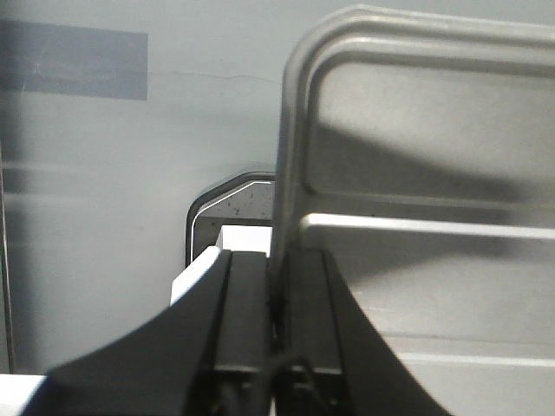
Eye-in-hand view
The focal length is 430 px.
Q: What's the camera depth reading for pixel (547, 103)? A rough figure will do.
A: 13cm
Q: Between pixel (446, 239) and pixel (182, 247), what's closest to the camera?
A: Pixel (446, 239)
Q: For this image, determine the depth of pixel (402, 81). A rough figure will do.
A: 13cm
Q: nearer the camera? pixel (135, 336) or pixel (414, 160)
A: Pixel (135, 336)
